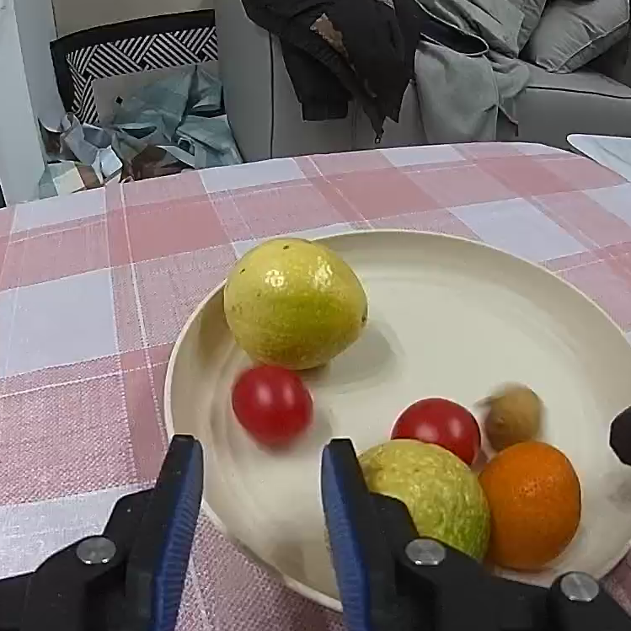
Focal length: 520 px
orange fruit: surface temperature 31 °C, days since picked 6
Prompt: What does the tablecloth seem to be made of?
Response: It seems to be made of woven fabric.

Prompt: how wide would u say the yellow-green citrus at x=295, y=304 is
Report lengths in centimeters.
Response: 5

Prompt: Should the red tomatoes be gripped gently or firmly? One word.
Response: Gently

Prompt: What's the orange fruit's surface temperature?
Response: The orange fruit's surface temperature is 31 °C.

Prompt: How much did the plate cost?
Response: I can't tell the plate's price from a photo.

